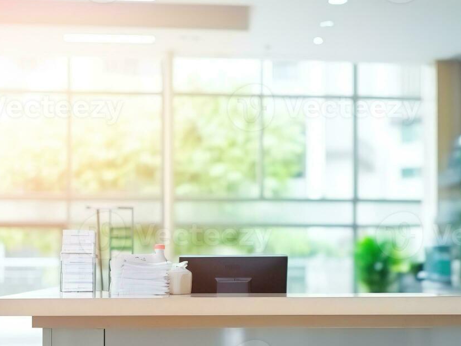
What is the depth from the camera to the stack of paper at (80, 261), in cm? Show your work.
Opposite edges: (77, 229), (77, 293)
Physical span parallel to the image plane ≈ 31.0 cm
Span in pixels = 293 − 229 = 64 px
Focal length ≈ 700 px
Depth = focal length × physical span ÷ span in pixels = 700 × 31.0 ÷ 64 = 339.1 cm
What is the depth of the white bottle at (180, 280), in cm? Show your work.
Opposite edges: (180, 262), (180, 294)
Physical span parallel to the image plane ≈ 15.5 cm
Span in pixels = 294 − 262 = 32 px
Depth = focal length × physical span ÷ span in pixels = 700 × 15.5 ÷ 32 = 339.1 cm
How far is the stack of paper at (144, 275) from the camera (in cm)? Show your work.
Opposite edges: (110, 275), (168, 275)
Physical span parallel to the image plane ≈ 26.8 cm
Span in pixels = 168 − 110 = 58 px
Depth = focal length × physical span ÷ span in pixels = 700 × 26.8 ÷ 58 = 323.4 cm
